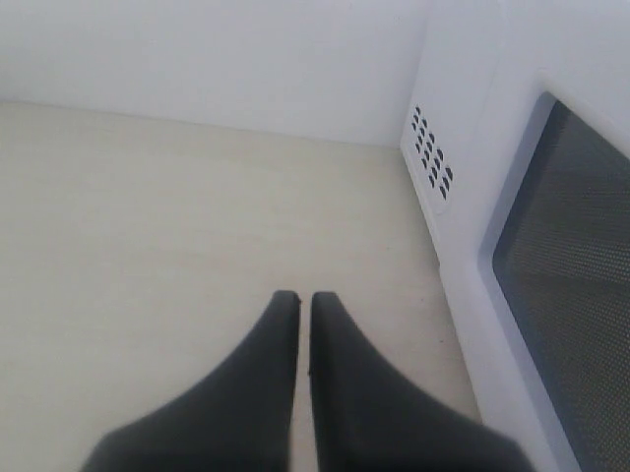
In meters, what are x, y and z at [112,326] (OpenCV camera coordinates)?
(-0.146, 0.082, 0.356)

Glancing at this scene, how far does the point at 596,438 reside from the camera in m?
0.226

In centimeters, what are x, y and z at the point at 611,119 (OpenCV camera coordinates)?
(13.8, -4.4, 22.6)

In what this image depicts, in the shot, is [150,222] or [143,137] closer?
[150,222]

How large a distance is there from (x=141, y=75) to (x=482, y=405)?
55.5 cm

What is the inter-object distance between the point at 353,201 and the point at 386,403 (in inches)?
18.94

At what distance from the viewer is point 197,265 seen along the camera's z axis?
0.424m

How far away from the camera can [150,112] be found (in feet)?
2.186

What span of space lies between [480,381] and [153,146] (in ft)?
1.520

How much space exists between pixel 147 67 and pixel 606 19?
1.774ft

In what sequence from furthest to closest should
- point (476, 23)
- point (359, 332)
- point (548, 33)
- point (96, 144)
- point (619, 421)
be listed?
point (96, 144)
point (476, 23)
point (548, 33)
point (619, 421)
point (359, 332)

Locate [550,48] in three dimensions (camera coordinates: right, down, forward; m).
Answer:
(0.141, -0.099, 0.291)

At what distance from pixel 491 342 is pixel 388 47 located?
40.9 centimetres

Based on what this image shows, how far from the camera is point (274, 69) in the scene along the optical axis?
629 mm

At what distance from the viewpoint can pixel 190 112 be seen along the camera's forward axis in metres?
0.664

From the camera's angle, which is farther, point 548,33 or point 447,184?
point 447,184

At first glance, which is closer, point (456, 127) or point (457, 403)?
point (457, 403)

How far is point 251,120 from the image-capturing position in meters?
0.667

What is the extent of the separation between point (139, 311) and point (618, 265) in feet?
1.031

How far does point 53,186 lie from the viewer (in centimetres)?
50.7

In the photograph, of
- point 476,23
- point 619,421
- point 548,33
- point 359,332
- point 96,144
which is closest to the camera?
point 359,332

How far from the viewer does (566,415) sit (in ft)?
0.813

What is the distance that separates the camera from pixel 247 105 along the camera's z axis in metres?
0.655
